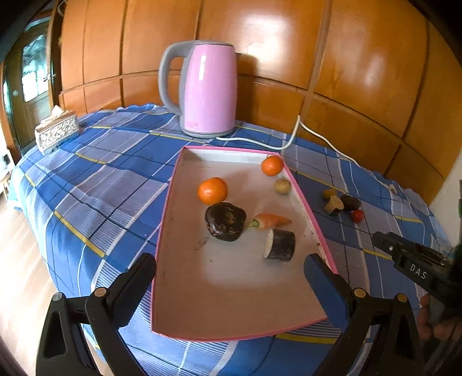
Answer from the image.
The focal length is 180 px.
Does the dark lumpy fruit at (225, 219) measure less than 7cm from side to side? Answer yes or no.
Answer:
Yes
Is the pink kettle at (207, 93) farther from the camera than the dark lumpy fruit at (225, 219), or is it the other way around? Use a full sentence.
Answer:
Comparing the dark lumpy fruit at (225, 219) and the pink kettle at (207, 93), the more distant object is the pink kettle.
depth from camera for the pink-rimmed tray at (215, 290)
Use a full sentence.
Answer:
The pink-rimmed tray at (215, 290) appears at a camera distance of 16.3cm.
